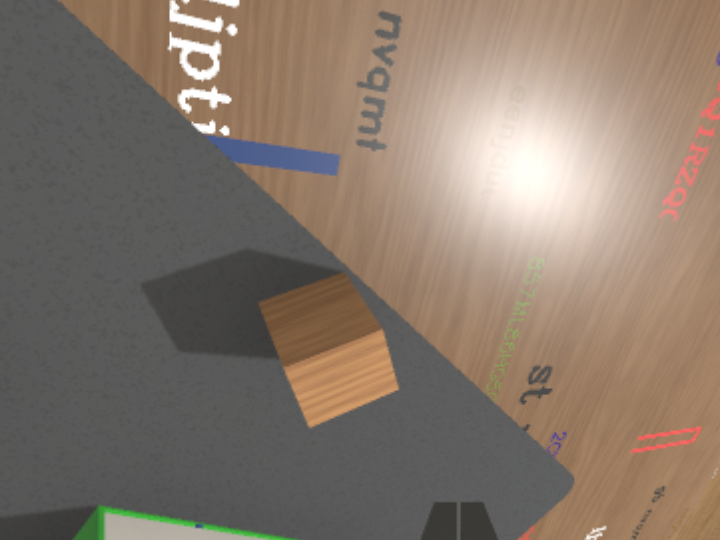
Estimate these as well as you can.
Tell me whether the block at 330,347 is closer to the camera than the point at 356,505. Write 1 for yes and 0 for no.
1
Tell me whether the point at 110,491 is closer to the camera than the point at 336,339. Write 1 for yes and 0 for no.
0
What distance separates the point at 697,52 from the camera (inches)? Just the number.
8.8
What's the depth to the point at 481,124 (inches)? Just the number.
8.2
